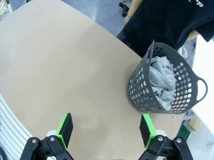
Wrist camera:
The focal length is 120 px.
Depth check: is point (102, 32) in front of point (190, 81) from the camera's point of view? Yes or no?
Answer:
No.
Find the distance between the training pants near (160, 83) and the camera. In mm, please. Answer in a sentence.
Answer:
The training pants near (160, 83) sits 428 millimeters from the camera.
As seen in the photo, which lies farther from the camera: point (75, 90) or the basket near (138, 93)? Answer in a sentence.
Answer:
Comparing how far point (75, 90) and the basket near (138, 93) are from the camera, the farther is point (75, 90).
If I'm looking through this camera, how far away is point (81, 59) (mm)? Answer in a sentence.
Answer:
The z-distance from the camera to point (81, 59) is 504 millimeters.
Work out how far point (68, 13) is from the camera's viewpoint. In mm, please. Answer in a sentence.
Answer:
Seen from the camera, point (68, 13) lies at a depth of 584 millimeters.
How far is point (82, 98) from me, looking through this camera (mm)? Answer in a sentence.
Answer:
Seen from the camera, point (82, 98) lies at a depth of 451 millimeters.
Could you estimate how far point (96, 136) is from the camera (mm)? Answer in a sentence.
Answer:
From the viewpoint of this photo, point (96, 136) is 417 millimeters away.
